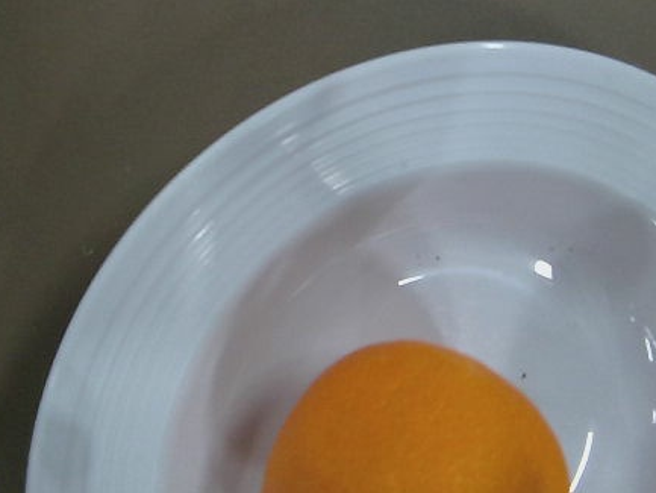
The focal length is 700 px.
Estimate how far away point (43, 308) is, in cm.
18.7
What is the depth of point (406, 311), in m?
0.197
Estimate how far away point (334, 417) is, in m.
0.153
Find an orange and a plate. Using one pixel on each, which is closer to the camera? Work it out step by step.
Orange: at (409, 440), depth ≈ 14.4 cm
Plate: at (537, 210), depth ≈ 18.8 cm
Depths: 14.4 < 18.8
Closer to the camera: orange
